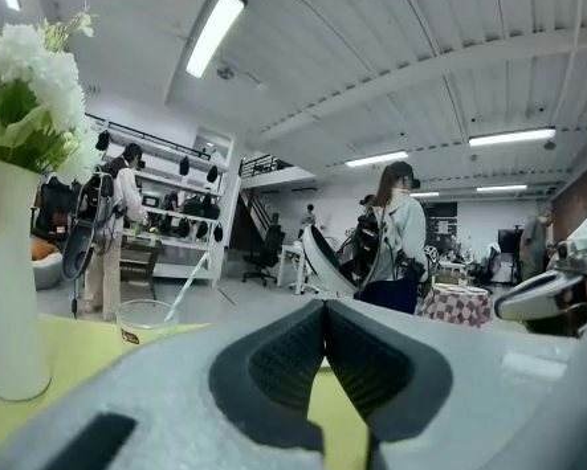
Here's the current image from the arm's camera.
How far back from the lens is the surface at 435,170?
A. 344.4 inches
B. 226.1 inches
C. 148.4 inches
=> C
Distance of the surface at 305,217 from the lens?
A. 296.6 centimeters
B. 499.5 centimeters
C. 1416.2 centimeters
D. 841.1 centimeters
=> B
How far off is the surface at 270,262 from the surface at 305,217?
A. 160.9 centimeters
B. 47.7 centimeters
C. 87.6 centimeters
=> A
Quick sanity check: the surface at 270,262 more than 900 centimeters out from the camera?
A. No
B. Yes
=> A
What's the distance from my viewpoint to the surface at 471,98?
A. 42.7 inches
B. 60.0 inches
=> B
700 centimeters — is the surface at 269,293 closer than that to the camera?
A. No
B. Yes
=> B
